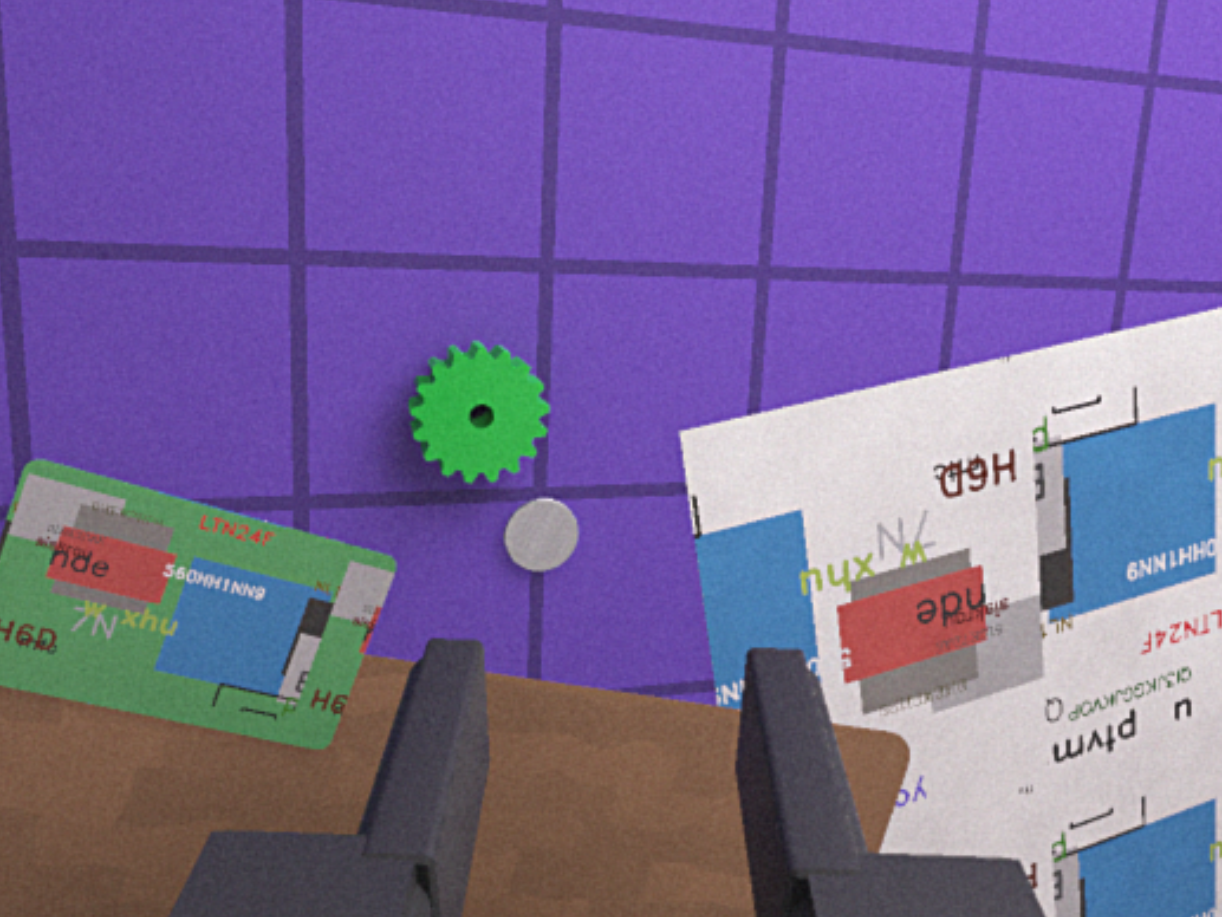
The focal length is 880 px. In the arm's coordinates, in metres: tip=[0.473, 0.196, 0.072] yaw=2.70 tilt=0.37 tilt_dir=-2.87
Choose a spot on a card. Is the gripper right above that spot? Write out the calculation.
Card: at (173, 608)
Where the gripper would land: (481, 458)
Offset right in the image ≈ -0.071 m
Offset up in the image ≈ -0.036 m
Image right, in the arm's axes = (cos(yaw), sin(yaw)) = (cos(2.70), sin(2.70)) = (-0.904, 0.427)
Image up, in the arm's axes = (-sin(yaw), cos(yaw)) = (-0.427, -0.904)
Move = offset right * image right + offset up * image up = -0.071 * (-0.904, 0.427) + (-0.036) * (-0.427, -0.904) = (0.080, 0.002) m
Target = tip + move = (0.473, 0.196) + (0.080, 0.002) = (0.553, 0.198) m
Length of the move = sqrt(0.080^2 + 0.002^2) = 0.080 m
Lined up (within 0.02 m)? 0.080 >= 0.02, so no
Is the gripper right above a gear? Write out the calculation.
Gear: at (488, 431)
Where the gripper would land: (481, 458)
Offset right in the image ≈ 0.001 m
Offset up in the image ≈ 0.006 m
Image right, in the arm's axes = (cos(yaw), sin(yaw)) = (cos(2.70), sin(2.70)) = (-0.904, 0.427)
Image up, in the arm's axes = (-sin(yaw), cos(yaw)) = (-0.427, -0.904)
Move = offset right * image right + offset up * image up = 0.001 * (-0.904, 0.427) + 0.006 * (-0.427, -0.904) = (-0.003, -0.005) m
Target = tip + move = (0.473, 0.196) + (-0.003, -0.005) = (0.470, 0.191) m
Length of the move = sqrt((-0.003)^2 + (-0.005)^2) = 0.006 m
Lined up (within 0.02 m)? 0.006 < 0.02, so yes
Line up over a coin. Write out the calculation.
Coin: at (540, 535)
Where the gripper would land: (481, 458)
Offset right in the image ≈ 0.017 m
Offset up in the image ≈ -0.024 m
Image right, in the arm's axes = (cos(yaw), sin(yaw)) = (cos(2.70), sin(2.70)) = (-0.904, 0.427)
Image up, in the arm's axes = (-sin(yaw), cos(yaw)) = (-0.427, -0.904)
Move = offset right * image right + offset up * image up = 0.017 * (-0.904, 0.427) + (-0.024) * (-0.427, -0.904) = (-0.005, 0.029) m
Target = tip + move = (0.473, 0.196) + (-0.005, 0.029) = (0.468, 0.225) m
Length of the move = sqrt((-0.005)^2 + 0.029^2) = 0.029 m
Lined up before moving (within 0.02 m)? 0.029 >= 0.02, so no
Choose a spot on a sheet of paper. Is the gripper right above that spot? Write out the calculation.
Sheet of paper: at (1048, 629)
Where the gripper would land: (481, 458)
Offset right in the image ≈ 0.183 m
Offset up in the image ≈ -0.068 m
Image right, in the arm's axes = (cos(yaw), sin(yaw)) = (cos(2.70), sin(2.70)) = (-0.904, 0.427)
Image up, in the arm's axes = (-sin(yaw), cos(yaw)) = (-0.427, -0.904)
Move = offset right * image right + offset up * image up = 0.183 * (-0.904, 0.427) + (-0.068) * (-0.427, -0.904) = (-0.136, 0.140) m
Target = tip + move = (0.473, 0.196) + (-0.136, 0.140) = (0.337, 0.336) m
Length of the move = sqrt((-0.136)^2 + 0.140^2) = 0.195 m
Lined up (within 0.02 m)? 0.195 >= 0.02, so no
